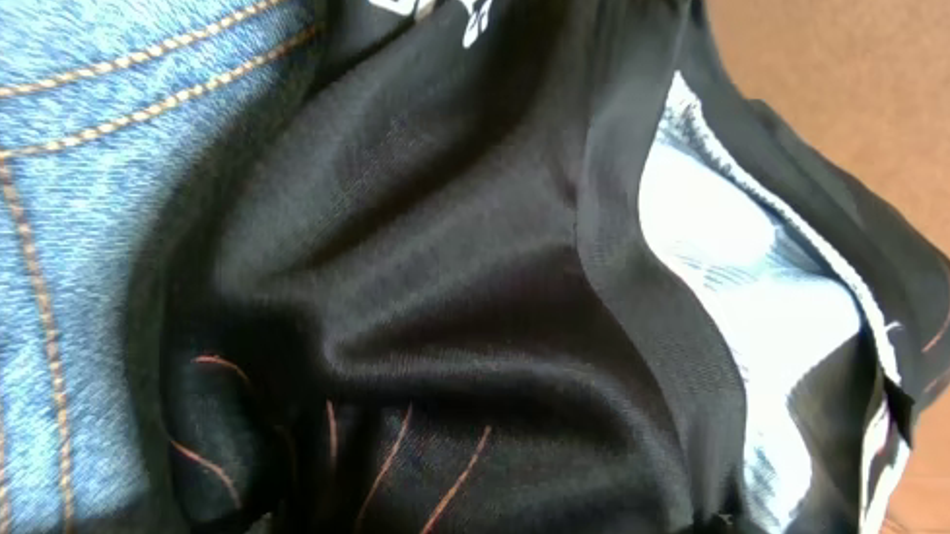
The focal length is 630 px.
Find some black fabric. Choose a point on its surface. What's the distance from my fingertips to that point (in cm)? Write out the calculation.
Where the fingertips would meet: at (496, 533), depth ≈ 9.5 cm
Black fabric: at (451, 383), depth ≈ 8.1 cm
Ahead = object depth − fingertip depth = 8.1 − 9.5 = -1.4 cm
Right of the fingertips ≈ -0.6 cm
Down from the fingertips ≈ -2.4 cm
Total distance = √(ahead² + right² + down²) = √((-1.4)² + (-0.6)² + (-2.4)²) = 2.8 cm
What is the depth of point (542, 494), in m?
0.080
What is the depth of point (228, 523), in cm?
8.6
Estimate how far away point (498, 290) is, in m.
0.087
